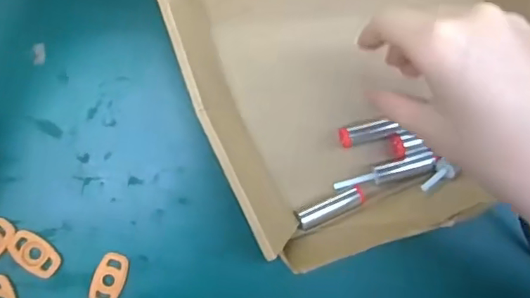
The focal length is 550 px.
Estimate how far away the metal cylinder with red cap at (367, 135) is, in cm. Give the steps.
Endpoints: (338, 139), (398, 124)
True span ≈ 4.0 cm
Span in pixels = √((398 − 338)² + (139 − 124)²) = 62 px
Distance from the camera = focal length × true span ÷ span in pixels = 550 × 4.0 ÷ 62 = 35.5 cm
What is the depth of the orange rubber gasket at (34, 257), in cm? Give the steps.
Endpoints: (13, 237), (57, 270)
True span ≈ 3.3 cm
Span in pixels = √((57 − 13)² + (270 − 237)²) = 55 px
Distance from the camera = focal length × true span ÷ span in pixels = 550 × 3.3 ÷ 55 = 33.0 cm
